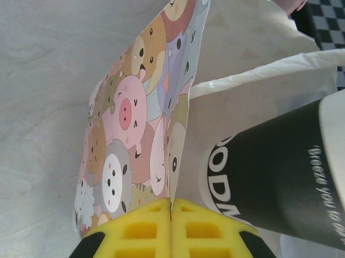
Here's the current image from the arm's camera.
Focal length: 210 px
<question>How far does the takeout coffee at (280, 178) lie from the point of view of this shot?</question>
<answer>It's roughly 0.113 m from the lens.</answer>
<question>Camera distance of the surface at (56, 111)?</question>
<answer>I'd estimate 0.360 m.</answer>
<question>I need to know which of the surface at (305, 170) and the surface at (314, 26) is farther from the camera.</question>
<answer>That would be the surface at (314, 26).</answer>
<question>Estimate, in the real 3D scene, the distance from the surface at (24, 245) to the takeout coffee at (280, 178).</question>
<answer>Close to 0.355 m.</answer>
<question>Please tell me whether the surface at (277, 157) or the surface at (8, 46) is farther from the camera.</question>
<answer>The surface at (8, 46) is further.</answer>
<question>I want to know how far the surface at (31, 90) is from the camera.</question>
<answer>Looks like 0.359 m.</answer>
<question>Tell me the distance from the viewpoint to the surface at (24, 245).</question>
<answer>Depth: 0.300 m.</answer>
